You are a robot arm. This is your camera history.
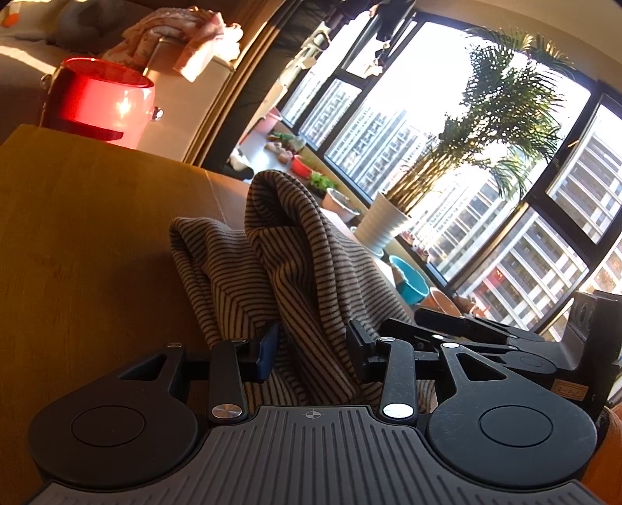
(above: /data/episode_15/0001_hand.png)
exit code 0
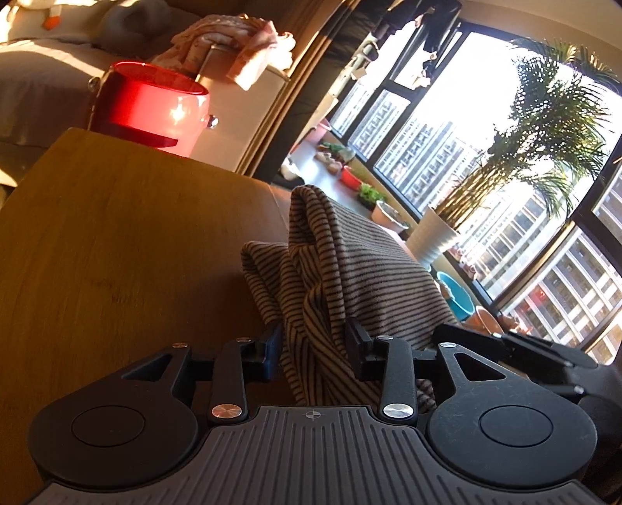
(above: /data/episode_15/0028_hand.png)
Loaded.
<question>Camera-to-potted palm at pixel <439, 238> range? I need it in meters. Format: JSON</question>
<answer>{"value_m": 1.81}</answer>
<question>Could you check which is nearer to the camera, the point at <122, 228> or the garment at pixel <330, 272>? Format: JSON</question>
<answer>{"value": "garment at pixel <330, 272>"}</answer>
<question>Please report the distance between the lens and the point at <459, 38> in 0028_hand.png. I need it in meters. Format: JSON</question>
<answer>{"value_m": 2.16}</answer>
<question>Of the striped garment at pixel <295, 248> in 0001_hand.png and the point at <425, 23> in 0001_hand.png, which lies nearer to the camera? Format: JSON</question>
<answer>{"value": "striped garment at pixel <295, 248> in 0001_hand.png"}</answer>
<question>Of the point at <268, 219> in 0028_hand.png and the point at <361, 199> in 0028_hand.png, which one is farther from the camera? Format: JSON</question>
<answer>{"value": "point at <361, 199> in 0028_hand.png"}</answer>
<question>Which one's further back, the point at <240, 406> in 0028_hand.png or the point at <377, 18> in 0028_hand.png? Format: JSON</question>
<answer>{"value": "point at <377, 18> in 0028_hand.png"}</answer>
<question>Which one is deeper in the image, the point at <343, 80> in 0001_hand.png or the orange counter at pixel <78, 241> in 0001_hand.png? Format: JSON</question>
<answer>{"value": "point at <343, 80> in 0001_hand.png"}</answer>
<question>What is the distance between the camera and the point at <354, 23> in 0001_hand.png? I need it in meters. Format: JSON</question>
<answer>{"value_m": 2.81}</answer>
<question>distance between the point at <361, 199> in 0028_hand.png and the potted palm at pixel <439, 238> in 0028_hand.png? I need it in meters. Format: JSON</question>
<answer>{"value_m": 0.96}</answer>
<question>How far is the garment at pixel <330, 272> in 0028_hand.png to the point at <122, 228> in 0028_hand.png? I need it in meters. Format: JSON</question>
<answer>{"value_m": 0.15}</answer>
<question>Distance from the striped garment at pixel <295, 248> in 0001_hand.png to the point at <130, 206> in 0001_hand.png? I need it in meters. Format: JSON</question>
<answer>{"value_m": 0.17}</answer>
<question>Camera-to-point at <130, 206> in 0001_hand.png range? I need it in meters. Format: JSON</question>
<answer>{"value_m": 0.22}</answer>
